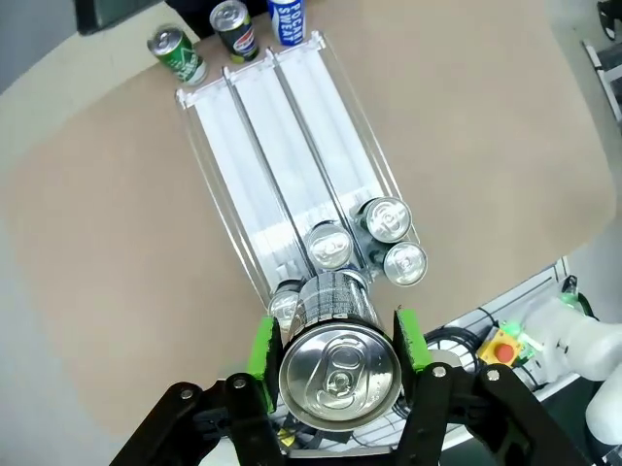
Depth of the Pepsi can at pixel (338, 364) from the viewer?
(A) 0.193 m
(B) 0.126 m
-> B
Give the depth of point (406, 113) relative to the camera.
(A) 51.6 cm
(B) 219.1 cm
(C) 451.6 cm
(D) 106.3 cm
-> A
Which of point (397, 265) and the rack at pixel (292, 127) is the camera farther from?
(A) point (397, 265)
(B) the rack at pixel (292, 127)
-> B
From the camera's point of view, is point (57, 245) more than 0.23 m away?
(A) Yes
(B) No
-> A
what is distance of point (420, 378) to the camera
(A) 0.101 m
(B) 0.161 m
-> A
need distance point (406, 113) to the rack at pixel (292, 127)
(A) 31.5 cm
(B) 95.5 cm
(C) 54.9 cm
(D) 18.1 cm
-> D
